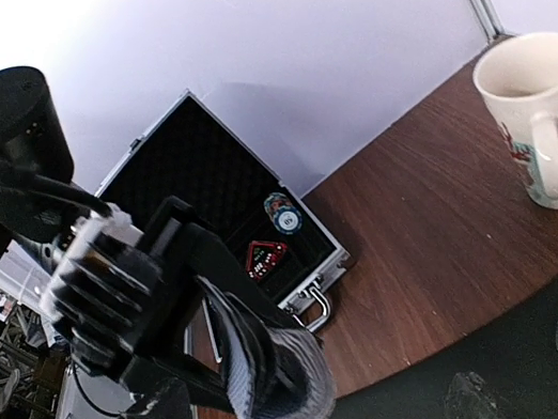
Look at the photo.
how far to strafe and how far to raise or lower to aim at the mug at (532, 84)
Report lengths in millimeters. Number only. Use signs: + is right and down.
[+190, -78]
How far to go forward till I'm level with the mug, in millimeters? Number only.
222
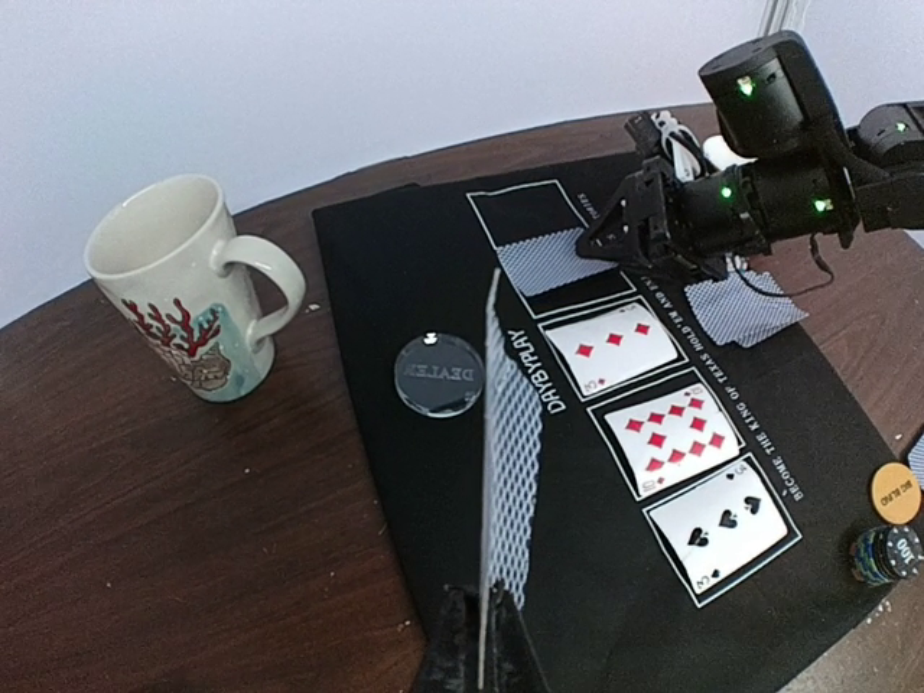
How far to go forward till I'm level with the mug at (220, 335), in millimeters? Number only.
183
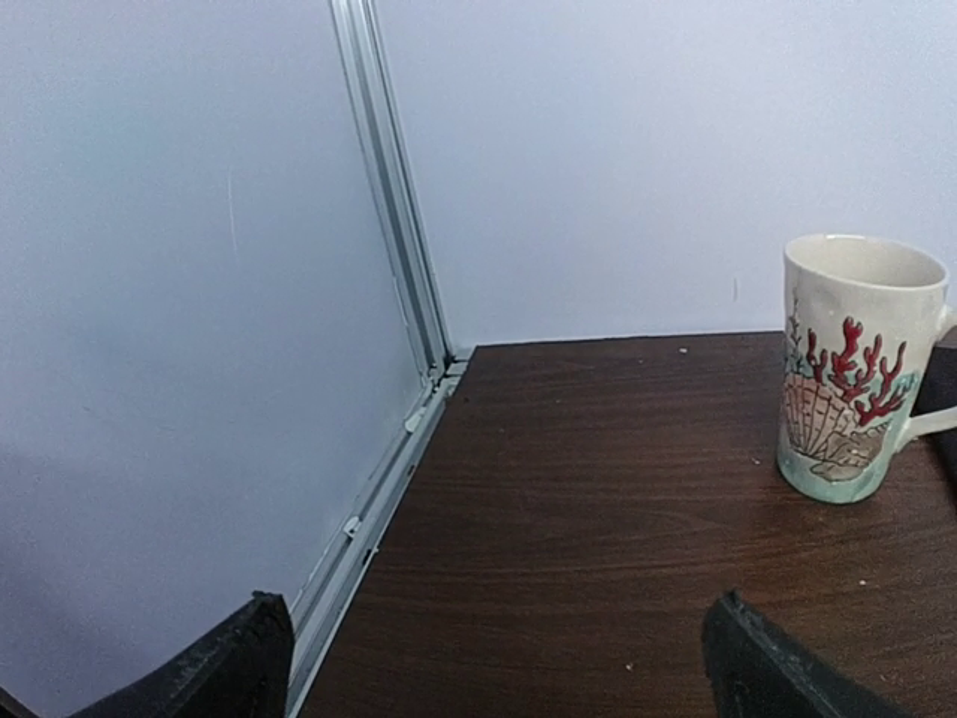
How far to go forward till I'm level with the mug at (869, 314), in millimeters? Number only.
116
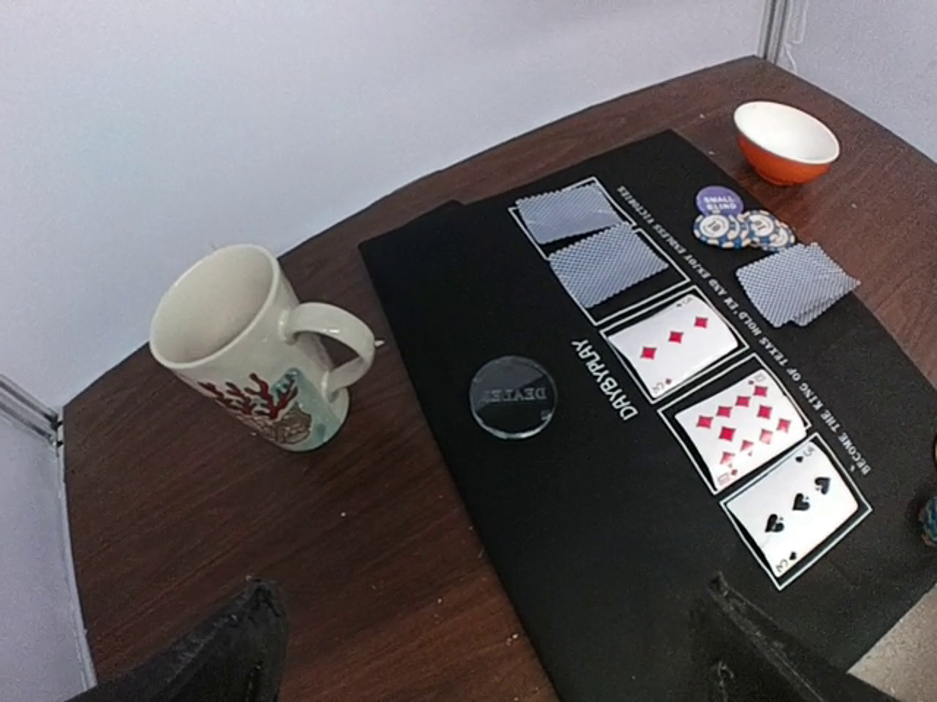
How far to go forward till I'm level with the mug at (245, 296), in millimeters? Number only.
222
